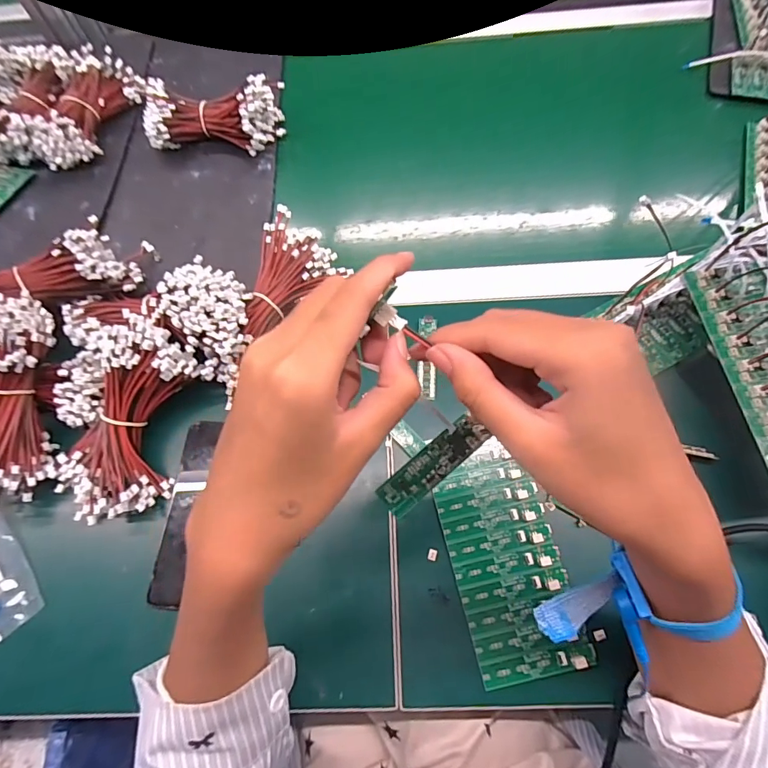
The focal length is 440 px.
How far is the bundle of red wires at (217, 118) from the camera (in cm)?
54.7
